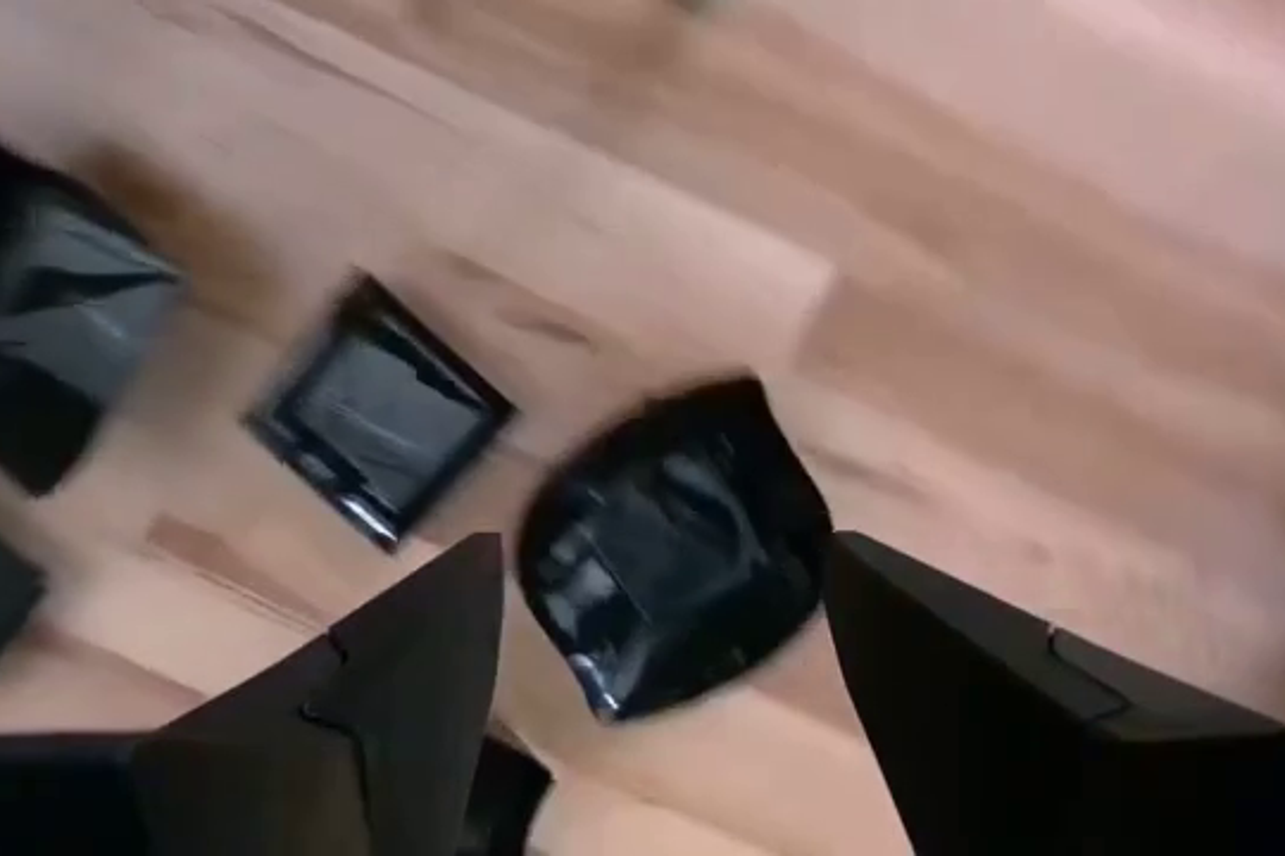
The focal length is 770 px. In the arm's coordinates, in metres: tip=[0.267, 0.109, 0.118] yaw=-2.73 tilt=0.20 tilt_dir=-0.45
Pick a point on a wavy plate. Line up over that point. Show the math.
Wavy plate: pixel (672, 598)
Where the gripper would land: (691, 409)
Gap right in the picture ≈ -0.004 m
Gap up in the picture ≈ -0.056 m
Picture right, in the arm's axes = (cos(yaw), sin(yaw)) = (cos(-2.73), sin(-2.73)) = (-0.916, -0.400)
Picture up, in the arm's axes = (-sin(yaw), cos(yaw)) = (0.400, -0.916)
Move = gap right × picture right + gap up × picture up = -0.004 × (-0.916, -0.400) + (-0.056) × (0.400, -0.916) = (-0.019, 0.053) m
Target = tip + move = (0.267, 0.109) + (-0.019, 0.053) = (0.248, 0.162) m
Length of the move = √((-0.019)² + 0.053²) = 0.056 m
Lined up already (within 0.02 m)? 0.056 ≥ 0.02, so no
